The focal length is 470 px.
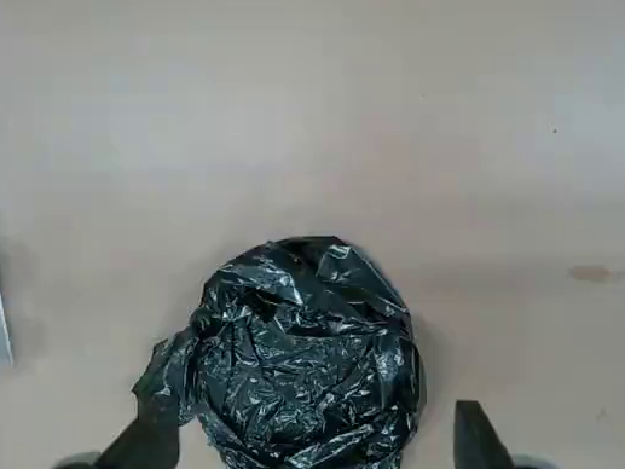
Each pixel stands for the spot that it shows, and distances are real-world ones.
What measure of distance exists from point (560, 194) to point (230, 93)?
17.22 inches

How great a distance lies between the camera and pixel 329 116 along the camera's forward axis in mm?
595

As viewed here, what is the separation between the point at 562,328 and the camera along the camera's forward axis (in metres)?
0.60

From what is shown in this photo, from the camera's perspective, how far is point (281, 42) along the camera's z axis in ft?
1.93

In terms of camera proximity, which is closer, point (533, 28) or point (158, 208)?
point (533, 28)

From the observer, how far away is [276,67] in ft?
1.95

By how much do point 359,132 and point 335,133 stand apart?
30 mm

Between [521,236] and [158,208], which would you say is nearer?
[521,236]

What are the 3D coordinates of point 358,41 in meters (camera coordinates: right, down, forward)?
(0.057, -0.235, 0.579)

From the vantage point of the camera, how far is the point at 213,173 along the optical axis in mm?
620

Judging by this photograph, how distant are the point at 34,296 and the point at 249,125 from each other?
0.39 meters

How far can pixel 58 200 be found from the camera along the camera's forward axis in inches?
25.44

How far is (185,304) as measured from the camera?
0.65 metres

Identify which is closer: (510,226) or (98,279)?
(510,226)

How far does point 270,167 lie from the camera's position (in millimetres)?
611

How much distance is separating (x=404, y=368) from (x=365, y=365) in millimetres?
58

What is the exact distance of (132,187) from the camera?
0.63 meters

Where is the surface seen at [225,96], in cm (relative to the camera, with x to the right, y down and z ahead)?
(-10.8, -17.3, 60.4)

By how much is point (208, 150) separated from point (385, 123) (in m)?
0.23

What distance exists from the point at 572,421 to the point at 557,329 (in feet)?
0.46

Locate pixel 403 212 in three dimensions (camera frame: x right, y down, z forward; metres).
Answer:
(0.117, -0.029, 0.603)
